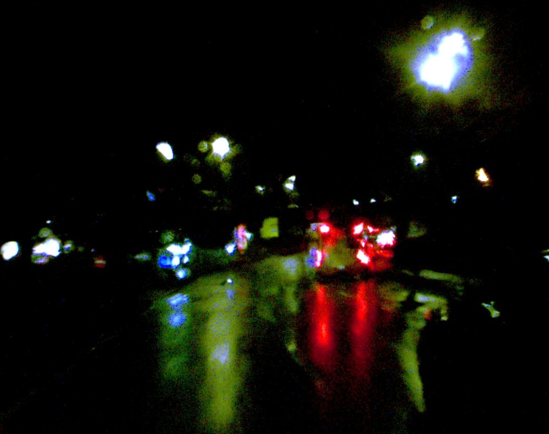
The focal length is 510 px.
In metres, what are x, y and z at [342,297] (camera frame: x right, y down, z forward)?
(3.64, 4.39, 28.40)

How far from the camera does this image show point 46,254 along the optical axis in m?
37.0

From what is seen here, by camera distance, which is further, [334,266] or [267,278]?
[267,278]

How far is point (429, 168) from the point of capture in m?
24.6

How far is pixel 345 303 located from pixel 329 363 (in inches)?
854

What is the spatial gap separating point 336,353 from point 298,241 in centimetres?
6932

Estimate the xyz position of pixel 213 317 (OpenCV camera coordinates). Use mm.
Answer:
(-1426, 2288, 11522)

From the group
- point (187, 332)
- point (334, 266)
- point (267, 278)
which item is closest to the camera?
point (187, 332)

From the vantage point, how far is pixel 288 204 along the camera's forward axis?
3037 inches

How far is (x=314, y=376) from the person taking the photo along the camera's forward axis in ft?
20.6

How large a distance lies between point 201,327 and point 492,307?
22.9 ft

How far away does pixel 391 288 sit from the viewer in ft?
76.9

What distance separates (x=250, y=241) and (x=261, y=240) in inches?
66.7

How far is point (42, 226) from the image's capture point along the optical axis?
3718 cm

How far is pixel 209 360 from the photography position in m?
7.02

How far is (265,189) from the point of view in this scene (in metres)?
77.0

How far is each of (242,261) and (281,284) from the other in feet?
21.9

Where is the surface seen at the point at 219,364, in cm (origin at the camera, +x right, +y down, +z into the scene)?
(-76, 201, 684)

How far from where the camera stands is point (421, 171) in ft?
82.5

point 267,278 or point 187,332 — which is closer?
point 187,332

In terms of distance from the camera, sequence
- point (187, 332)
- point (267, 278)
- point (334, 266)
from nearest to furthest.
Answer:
point (187, 332), point (334, 266), point (267, 278)

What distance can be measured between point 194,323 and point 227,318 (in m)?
0.96
